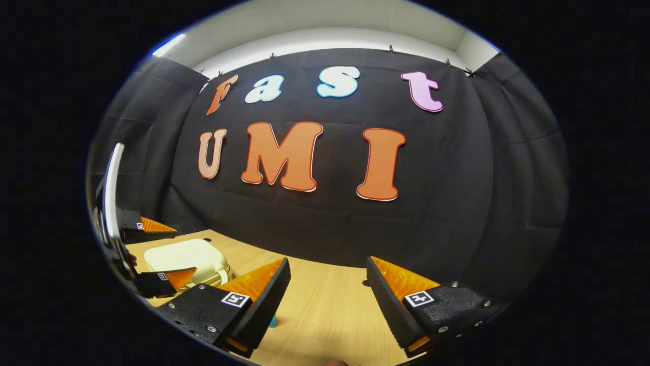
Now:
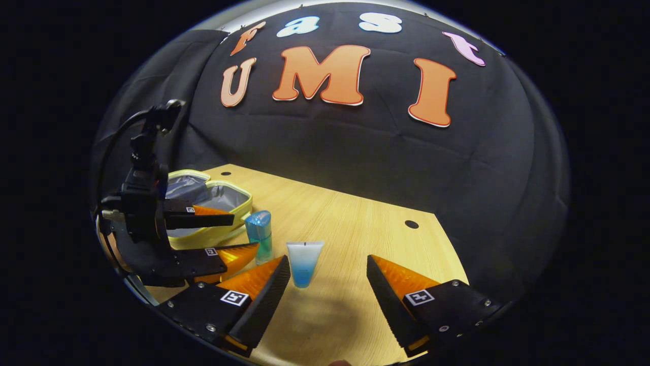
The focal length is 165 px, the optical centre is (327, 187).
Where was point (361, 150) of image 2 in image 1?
[319, 228]
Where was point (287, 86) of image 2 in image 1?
[253, 168]
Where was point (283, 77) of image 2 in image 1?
[249, 158]
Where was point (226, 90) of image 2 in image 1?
[203, 159]
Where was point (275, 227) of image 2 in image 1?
hidden
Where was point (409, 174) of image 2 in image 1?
[363, 243]
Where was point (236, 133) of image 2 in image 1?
[213, 204]
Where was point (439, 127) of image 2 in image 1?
[387, 201]
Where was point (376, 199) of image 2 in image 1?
[338, 265]
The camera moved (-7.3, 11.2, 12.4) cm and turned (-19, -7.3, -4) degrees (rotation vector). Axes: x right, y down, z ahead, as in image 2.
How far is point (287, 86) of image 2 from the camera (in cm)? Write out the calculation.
Match in image 1: (253, 168)
Lens distortion: too large to triangulate
Estimated depth ≈ 51.3 cm
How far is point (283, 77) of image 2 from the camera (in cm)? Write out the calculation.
Match in image 1: (249, 158)
Lens distortion: too large to triangulate
Estimated depth ≈ 50.0 cm
